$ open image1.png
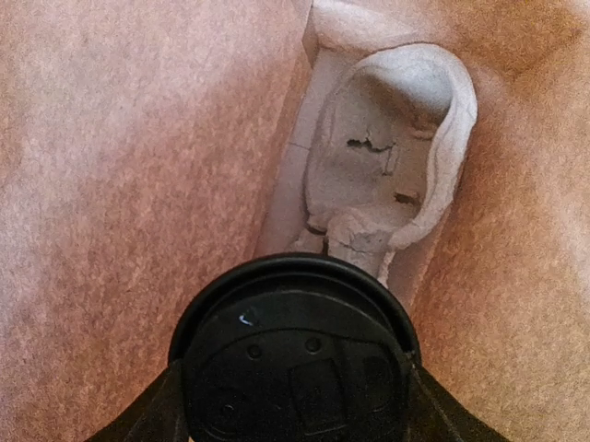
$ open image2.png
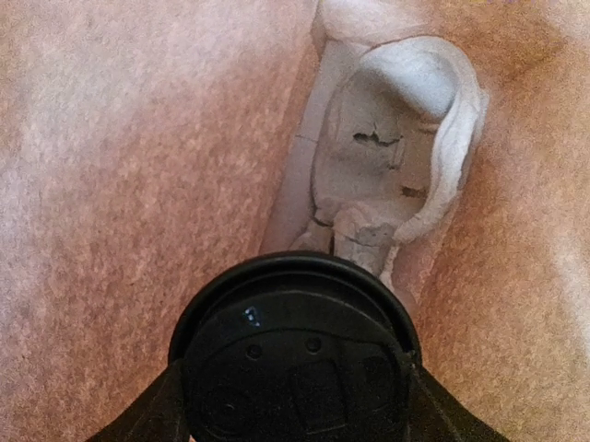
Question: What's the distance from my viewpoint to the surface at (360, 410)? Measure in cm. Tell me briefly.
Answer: Estimated at 7.0 cm.

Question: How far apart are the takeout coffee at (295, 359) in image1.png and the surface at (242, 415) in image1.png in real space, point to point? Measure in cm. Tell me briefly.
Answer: Straight line: 2.2 cm.

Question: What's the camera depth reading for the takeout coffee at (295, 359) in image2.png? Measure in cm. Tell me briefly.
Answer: Somewhere near 7.4 cm.

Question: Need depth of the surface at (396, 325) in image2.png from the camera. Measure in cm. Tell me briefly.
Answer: 8.8 cm, roughly.

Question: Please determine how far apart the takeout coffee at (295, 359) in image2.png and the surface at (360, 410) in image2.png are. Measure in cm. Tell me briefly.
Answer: My estimate is 2.2 cm.

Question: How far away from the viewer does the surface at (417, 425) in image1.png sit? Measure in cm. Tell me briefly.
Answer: The depth is 6.2 cm.

